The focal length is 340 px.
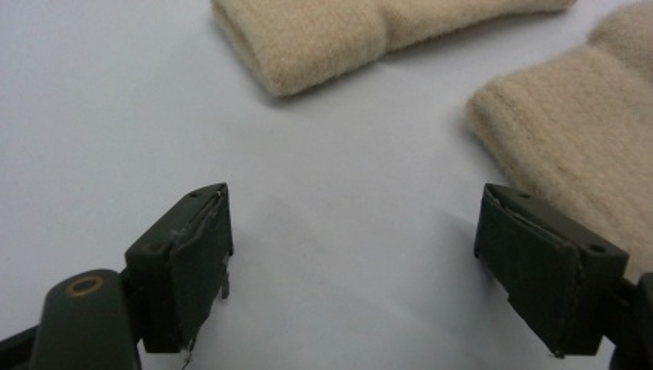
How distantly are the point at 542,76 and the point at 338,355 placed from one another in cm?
11.4

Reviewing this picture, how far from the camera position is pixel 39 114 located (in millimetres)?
132

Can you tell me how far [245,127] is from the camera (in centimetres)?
13.0

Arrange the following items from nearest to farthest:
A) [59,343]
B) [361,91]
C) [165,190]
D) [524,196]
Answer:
[59,343]
[524,196]
[165,190]
[361,91]

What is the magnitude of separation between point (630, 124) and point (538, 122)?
0.028 meters

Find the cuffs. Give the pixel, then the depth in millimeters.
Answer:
(324, 30), 126 millimeters

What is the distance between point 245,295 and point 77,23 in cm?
15.6

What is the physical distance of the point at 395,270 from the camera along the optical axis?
0.345 feet

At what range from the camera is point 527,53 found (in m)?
0.150

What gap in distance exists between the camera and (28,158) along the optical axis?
12.3cm

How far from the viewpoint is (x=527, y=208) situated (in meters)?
0.075

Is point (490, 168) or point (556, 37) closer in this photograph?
point (490, 168)

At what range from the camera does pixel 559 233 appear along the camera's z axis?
6.5 centimetres

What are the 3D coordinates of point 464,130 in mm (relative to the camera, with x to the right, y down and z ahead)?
(54, -21, 130)

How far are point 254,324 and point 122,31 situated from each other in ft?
0.485

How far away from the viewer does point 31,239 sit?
109 millimetres

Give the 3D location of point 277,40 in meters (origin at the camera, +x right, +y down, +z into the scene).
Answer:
(-0.018, -0.053, 0.123)

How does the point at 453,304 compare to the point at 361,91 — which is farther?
the point at 361,91
